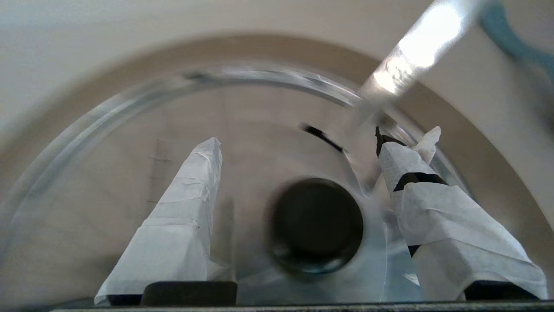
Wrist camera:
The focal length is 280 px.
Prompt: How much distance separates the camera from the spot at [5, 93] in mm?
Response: Its depth is about 194 mm.

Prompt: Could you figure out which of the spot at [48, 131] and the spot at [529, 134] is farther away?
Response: The spot at [529, 134], it's more distant.

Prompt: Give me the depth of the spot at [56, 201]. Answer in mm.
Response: It's roughly 156 mm from the lens.

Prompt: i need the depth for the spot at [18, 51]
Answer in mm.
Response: Its depth is about 215 mm.

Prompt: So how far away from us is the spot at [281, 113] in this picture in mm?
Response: 200 mm from the camera.

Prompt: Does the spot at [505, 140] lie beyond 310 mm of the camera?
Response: nope

